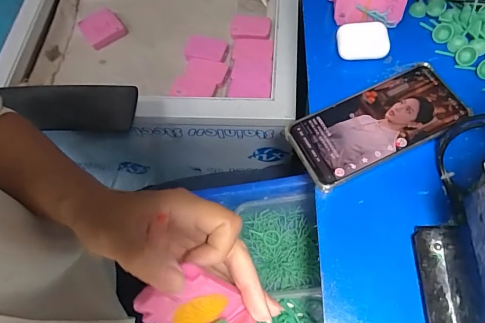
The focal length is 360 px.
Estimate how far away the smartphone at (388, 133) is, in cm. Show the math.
Edges: (301, 161), (449, 88)
Real span across the view ≈ 15.8 cm
Span in pixels = √((449 − 301)² + (161 − 88)²) = 165 px
Depth = focal length × real span ÷ span in pixels = 360 × 15.8 ÷ 165 = 34.5 cm
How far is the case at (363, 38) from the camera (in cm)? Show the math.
Edges: (336, 41), (390, 41)
Real span across the view ≈ 5.7 cm
Span in pixels = 390 − 336 = 54 px
Depth = focal length × real span ÷ span in pixels = 360 × 5.7 ÷ 54 = 38.0 cm
